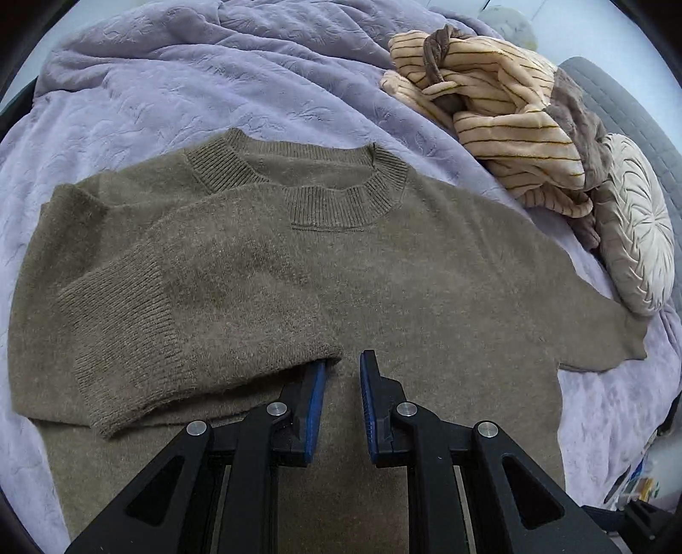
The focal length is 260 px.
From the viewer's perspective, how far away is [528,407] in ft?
0.489

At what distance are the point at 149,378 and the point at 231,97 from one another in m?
0.254

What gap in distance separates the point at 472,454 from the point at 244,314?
0.349ft

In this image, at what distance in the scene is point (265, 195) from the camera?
148mm

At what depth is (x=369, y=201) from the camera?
176 mm

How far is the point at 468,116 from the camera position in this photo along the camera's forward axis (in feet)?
0.755

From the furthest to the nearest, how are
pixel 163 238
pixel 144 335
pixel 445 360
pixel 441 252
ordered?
pixel 441 252
pixel 445 360
pixel 163 238
pixel 144 335

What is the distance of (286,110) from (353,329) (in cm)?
20.7

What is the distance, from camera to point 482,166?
0.785 feet

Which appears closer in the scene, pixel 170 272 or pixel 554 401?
pixel 170 272

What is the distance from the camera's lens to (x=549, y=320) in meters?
0.194

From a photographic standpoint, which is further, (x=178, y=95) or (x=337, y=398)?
(x=178, y=95)

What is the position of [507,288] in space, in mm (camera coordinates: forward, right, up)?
(187, 137, 1)

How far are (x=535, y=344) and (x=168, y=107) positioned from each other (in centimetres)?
40.2

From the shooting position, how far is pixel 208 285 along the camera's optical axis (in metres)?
0.114

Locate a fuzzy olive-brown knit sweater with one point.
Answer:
(383, 290)

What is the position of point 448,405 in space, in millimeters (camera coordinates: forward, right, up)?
(133, 62, -68)

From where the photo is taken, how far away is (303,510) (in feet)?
0.310
